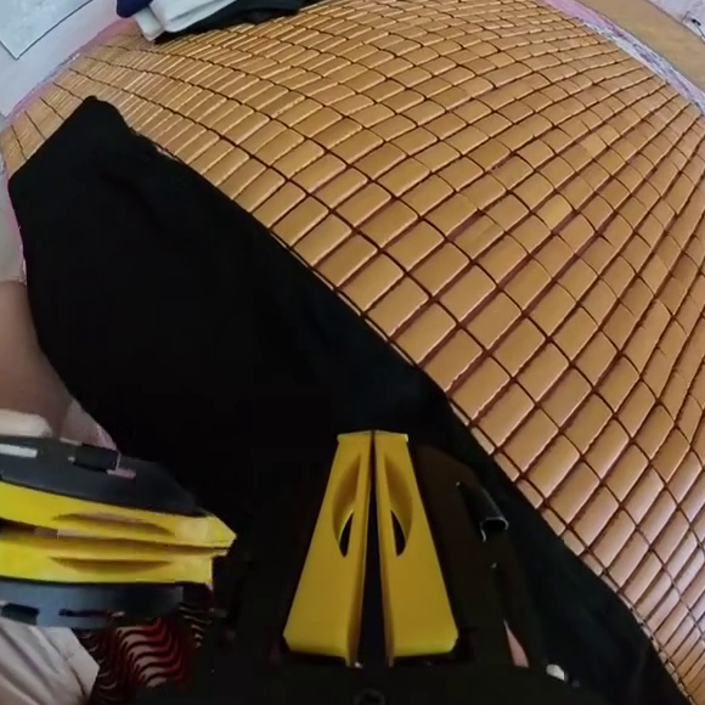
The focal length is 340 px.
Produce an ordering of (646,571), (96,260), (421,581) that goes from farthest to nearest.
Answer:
(96,260)
(646,571)
(421,581)

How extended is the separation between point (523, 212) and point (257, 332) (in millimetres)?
222

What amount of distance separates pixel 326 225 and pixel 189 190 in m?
0.130

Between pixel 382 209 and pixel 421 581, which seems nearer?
pixel 421 581

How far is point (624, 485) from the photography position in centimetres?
18.5

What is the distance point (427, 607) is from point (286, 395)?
6.64 inches

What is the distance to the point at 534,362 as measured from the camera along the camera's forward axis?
21.4 cm

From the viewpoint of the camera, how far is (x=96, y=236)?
0.861 ft

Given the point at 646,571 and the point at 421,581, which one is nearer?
the point at 421,581

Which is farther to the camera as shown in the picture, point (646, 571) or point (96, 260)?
point (96, 260)

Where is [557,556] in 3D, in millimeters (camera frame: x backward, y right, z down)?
(-167, 133, 124)

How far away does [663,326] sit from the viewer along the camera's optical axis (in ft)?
0.717

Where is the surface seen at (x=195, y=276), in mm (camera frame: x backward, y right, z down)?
(-242, -116, -60)

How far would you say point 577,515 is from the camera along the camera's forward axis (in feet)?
0.597

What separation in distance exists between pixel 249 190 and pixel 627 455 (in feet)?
1.156

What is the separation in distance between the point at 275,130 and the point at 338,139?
6.0 cm

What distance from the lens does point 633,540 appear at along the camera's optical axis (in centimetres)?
17.2

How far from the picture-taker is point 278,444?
0.202 metres

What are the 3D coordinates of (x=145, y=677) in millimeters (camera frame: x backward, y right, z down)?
(-204, -226, 312)

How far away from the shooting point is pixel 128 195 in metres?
0.272

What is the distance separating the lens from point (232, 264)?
0.242m

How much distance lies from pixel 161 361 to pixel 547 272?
28.6 cm

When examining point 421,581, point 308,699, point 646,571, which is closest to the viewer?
point 308,699
